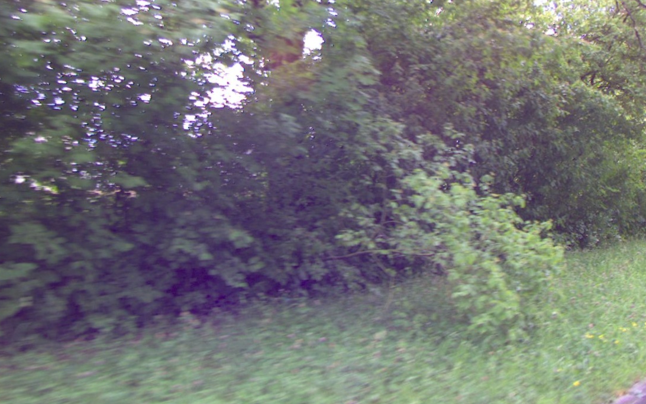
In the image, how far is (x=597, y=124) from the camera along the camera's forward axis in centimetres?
1163

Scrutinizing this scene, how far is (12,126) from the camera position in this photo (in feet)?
15.1

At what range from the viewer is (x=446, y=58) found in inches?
270

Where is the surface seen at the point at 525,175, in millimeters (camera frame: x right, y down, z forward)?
(3543, -451, 10651)

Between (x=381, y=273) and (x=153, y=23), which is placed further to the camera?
(x=381, y=273)

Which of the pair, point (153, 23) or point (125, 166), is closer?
point (153, 23)

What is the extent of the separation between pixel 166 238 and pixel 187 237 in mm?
355

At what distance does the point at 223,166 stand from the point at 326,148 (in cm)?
249

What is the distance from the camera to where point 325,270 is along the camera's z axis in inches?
267

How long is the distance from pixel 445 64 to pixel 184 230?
444 centimetres

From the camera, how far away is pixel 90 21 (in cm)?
307

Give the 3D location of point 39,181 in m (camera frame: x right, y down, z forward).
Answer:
(-2.14, -0.14, 4.28)

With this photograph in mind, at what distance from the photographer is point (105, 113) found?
4085 millimetres

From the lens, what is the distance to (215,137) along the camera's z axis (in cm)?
617

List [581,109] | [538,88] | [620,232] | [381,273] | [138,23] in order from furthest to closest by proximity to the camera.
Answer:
[620,232] → [581,109] → [538,88] → [381,273] → [138,23]

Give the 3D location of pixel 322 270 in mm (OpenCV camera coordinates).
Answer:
(-18, 752, 6751)

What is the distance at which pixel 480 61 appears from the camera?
748 centimetres

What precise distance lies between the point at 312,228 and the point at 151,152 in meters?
2.08

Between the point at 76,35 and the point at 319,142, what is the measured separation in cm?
479

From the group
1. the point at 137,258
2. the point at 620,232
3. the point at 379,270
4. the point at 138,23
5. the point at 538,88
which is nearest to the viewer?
the point at 138,23

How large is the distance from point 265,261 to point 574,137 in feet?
24.2

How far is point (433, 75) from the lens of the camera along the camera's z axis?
7.11m

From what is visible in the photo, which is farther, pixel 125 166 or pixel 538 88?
pixel 538 88
